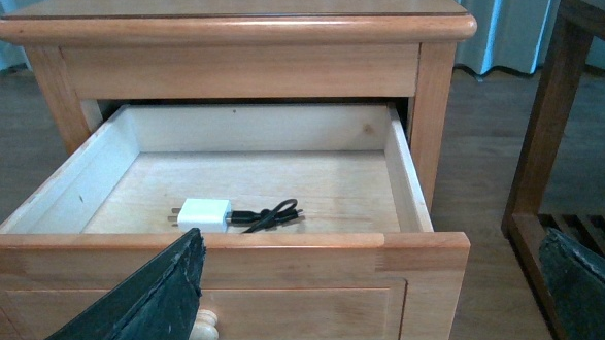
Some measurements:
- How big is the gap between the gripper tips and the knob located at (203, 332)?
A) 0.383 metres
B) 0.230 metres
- B
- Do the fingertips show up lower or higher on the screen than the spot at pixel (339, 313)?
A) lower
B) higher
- B
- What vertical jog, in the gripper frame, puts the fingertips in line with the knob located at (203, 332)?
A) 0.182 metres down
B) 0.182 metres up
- A
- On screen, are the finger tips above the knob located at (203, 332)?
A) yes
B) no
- A
